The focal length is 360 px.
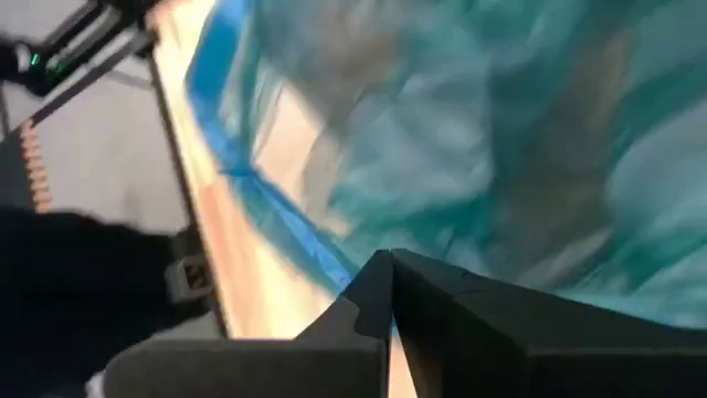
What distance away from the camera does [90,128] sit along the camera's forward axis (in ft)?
6.09

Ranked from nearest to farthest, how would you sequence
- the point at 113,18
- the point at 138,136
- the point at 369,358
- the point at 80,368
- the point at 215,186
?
the point at 369,358
the point at 215,186
the point at 113,18
the point at 80,368
the point at 138,136

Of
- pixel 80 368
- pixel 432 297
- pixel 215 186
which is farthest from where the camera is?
pixel 80 368

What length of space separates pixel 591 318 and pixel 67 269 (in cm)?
92.6

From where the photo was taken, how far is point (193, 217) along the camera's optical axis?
0.51 meters

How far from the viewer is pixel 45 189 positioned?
195.7 cm

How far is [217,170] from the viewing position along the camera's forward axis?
496 millimetres

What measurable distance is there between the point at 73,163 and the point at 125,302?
1.52m

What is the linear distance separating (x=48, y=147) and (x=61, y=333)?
179.4 centimetres

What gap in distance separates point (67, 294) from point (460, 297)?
905 mm

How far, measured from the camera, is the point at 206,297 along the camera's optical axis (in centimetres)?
46.6

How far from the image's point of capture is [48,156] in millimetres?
1978

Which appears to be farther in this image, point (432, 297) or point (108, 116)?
point (108, 116)

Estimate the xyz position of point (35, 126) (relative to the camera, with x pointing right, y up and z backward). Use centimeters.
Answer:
(-183.0, 42.6, -203.3)

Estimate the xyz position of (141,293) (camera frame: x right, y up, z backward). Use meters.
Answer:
(-0.500, -0.217, -0.834)

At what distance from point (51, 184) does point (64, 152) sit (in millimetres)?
198

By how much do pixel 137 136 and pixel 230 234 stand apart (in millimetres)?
1547

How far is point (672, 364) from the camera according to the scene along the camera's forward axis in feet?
0.12

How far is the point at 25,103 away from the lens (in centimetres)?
207.9

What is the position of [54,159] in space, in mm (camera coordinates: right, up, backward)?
(-1656, 227, -1954)

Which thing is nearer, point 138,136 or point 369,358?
point 369,358

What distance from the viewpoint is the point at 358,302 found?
0.07 metres

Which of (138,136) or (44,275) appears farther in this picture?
(138,136)
